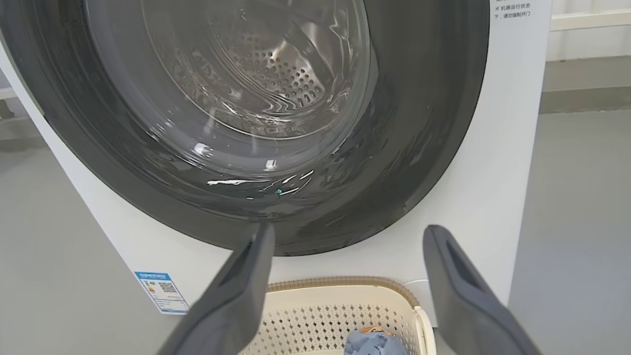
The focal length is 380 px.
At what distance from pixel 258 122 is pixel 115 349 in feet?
1.58

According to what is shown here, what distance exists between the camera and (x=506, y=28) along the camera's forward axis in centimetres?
30.0

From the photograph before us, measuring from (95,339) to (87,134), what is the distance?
16.72 inches

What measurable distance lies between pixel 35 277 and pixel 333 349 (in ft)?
2.31

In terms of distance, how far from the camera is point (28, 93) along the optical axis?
1.403ft

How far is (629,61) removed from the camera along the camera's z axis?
1054 mm

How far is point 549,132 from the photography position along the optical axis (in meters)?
0.95

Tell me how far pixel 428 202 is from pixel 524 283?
0.31 metres

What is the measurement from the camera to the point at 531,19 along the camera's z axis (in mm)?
292

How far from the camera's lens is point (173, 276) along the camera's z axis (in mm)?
590

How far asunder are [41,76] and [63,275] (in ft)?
1.97

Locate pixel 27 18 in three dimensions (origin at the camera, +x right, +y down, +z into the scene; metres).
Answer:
(-0.276, -0.152, 0.369)

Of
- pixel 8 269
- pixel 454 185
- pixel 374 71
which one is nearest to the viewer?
pixel 374 71

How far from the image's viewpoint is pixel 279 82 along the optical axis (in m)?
0.41

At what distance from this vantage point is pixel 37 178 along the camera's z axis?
1.26 m

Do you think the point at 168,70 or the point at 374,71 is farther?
the point at 168,70

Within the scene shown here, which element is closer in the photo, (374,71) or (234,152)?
(374,71)

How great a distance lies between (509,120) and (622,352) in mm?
383

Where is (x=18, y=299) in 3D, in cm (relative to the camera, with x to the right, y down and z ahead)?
(-60.6, 25.0, 79.7)

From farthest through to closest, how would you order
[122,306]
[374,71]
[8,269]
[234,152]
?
1. [8,269]
2. [122,306]
3. [234,152]
4. [374,71]

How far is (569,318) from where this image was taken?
1.723 ft

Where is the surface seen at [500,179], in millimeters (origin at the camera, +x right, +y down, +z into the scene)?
(189, 2, 377)
